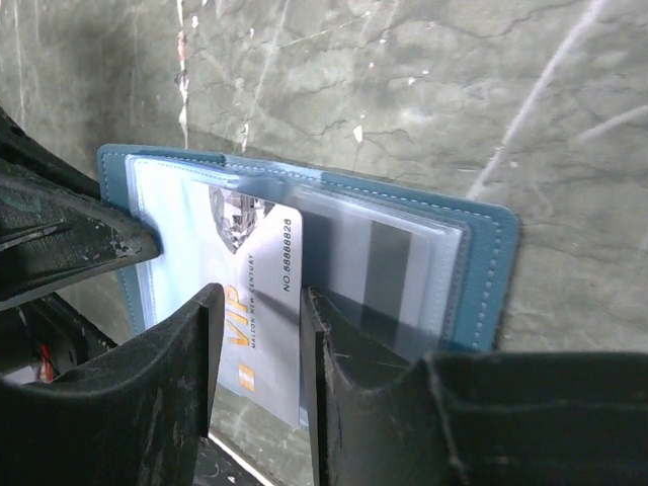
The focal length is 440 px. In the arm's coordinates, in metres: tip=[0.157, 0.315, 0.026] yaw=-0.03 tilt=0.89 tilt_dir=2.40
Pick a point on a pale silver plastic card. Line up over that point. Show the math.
Pale silver plastic card: pixel (259, 305)
Going straight down, the gripper lands at: (272, 291)
Offset right in the image ≈ -0.006 m
Offset up in the image ≈ -0.008 m
Image right, in the arm's axes = (cos(yaw), sin(yaw)) = (cos(-0.03), sin(-0.03)) = (1.000, -0.030)
Image up, in the arm's axes = (-sin(yaw), cos(yaw)) = (0.030, 1.000)
Move = offset right × image right + offset up × image up = -0.006 × (1.000, -0.030) + (-0.008) × (0.030, 1.000) = (-0.006, -0.008) m
Goal = tip + move = (0.157, 0.315) + (-0.006, -0.008) = (0.151, 0.307) m
Distance to move = √((-0.006)² + (-0.008)²) = 0.010 m
Lined up already (within 0.02 m)? 0.010 < 0.02, so yes
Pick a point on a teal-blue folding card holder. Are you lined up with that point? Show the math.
Teal-blue folding card holder: pixel (481, 263)
Going straight down, the gripper lands at: (272, 291)
Offset right in the image ≈ 0.063 m
Offset up in the image ≈ 0.024 m
Image right, in the arm's axes = (cos(yaw), sin(yaw)) = (cos(-0.03), sin(-0.03)) = (1.000, -0.030)
Image up, in the arm's axes = (-sin(yaw), cos(yaw)) = (0.030, 1.000)
Move = offset right × image right + offset up × image up = 0.063 × (1.000, -0.030) + 0.024 × (0.030, 1.000) = (0.064, 0.022) m
Goal = tip + move = (0.157, 0.315) + (0.064, 0.022) = (0.221, 0.337) m
Distance to move = √(0.064² + 0.022²) = 0.068 m
Lined up (within 0.02 m)? 0.068 ≥ 0.02, so no
